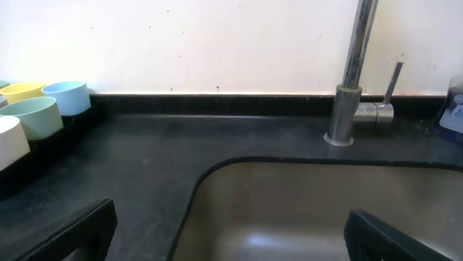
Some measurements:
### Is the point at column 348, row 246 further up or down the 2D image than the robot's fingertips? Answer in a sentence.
The point at column 348, row 246 is further down in the 2D image.

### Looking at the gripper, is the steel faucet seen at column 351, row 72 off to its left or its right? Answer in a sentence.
To reach the steel faucet seen at column 351, row 72, the hand has to go right.

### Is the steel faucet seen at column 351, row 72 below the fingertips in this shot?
No.

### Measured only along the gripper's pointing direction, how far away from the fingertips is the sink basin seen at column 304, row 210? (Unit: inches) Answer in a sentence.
The along-axis distance from the fingertips to the sink basin seen at column 304, row 210 works out to 8.7 in.

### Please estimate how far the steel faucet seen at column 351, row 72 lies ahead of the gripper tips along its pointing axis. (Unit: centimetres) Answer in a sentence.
Moving straight along its axis, the tool tip reaches the level of the steel faucet seen at column 351, row 72 after 28.5 cm.

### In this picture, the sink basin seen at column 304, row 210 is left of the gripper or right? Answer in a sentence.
The lateral correction needed for the sink basin seen at column 304, row 210 is to the right.

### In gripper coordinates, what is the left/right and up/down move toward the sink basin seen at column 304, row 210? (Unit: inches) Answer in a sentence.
Move the gripper 4.7 in to the right and 9.0 in down.

